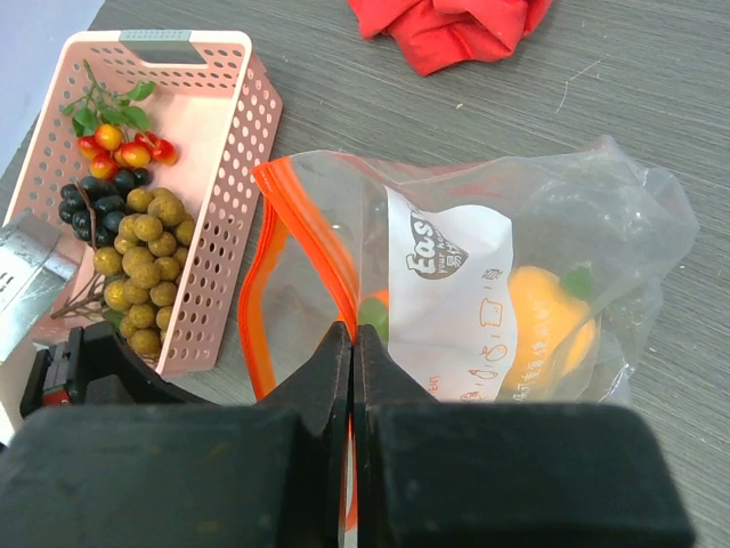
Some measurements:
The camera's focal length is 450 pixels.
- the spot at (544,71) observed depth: 38 cm
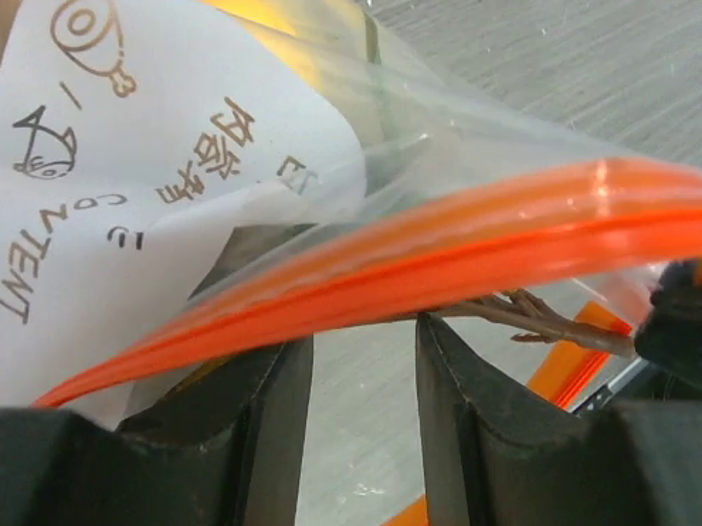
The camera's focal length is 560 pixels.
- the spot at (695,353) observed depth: 7 cm
